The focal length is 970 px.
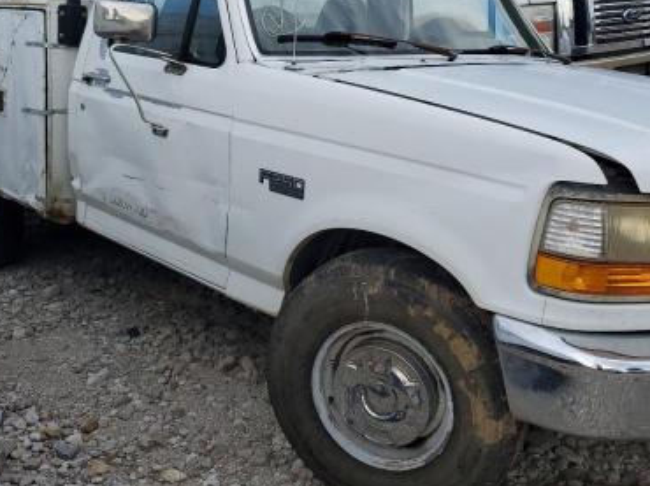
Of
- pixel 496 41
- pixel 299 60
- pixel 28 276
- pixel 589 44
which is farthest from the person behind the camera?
pixel 589 44

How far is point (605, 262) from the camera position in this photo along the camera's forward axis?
247cm

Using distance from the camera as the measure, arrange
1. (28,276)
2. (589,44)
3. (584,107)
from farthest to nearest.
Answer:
(589,44)
(28,276)
(584,107)

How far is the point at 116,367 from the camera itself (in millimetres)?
4175

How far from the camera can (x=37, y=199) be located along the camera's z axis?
4.58 meters

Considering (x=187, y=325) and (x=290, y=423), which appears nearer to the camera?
(x=290, y=423)

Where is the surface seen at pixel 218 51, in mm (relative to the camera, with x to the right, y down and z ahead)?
(-391, -706, 3551)

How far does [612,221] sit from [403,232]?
0.60 m

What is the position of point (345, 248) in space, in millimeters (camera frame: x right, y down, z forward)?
(69, 17, 3257)

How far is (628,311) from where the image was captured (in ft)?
8.20

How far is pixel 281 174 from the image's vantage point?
3.17m

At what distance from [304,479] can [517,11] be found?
2.34m

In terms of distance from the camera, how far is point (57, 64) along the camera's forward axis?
4.44m

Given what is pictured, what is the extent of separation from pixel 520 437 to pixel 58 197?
8.68 feet

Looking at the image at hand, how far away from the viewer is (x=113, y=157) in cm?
409

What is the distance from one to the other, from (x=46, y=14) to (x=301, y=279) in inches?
80.1

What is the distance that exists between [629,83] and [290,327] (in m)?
1.52

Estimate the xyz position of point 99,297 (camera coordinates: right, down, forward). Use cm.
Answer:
(-114, 27, 498)

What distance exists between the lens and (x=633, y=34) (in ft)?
24.7

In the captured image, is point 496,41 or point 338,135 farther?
point 496,41

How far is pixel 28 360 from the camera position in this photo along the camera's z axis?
4.29 metres

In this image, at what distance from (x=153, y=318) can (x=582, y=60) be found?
4.05m
